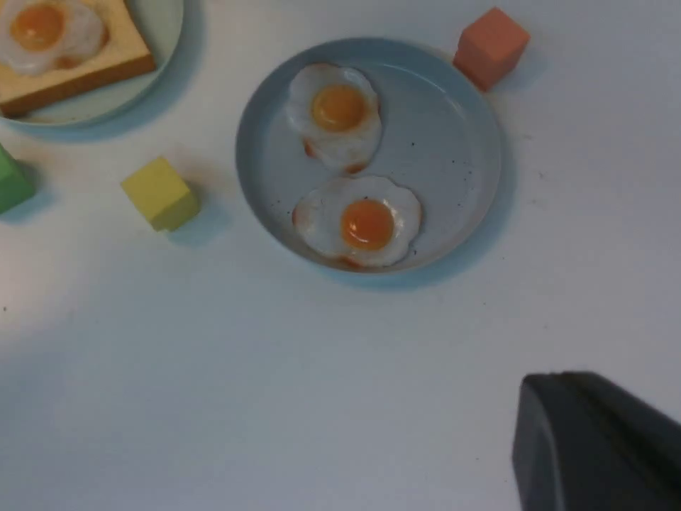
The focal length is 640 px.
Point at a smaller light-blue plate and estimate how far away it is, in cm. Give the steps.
Pixel: (439, 150)
Opposite edges: (236, 155), (501, 155)
Size in the image = 501 - 236 = 265 px
Physical size ≈ 18.7 cm
Depth = focal length * physical size / size in the image = 640 * 18.7 / 265 = 45.2 cm
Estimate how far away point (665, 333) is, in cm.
42.7
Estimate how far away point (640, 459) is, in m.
0.086
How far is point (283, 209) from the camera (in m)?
0.455
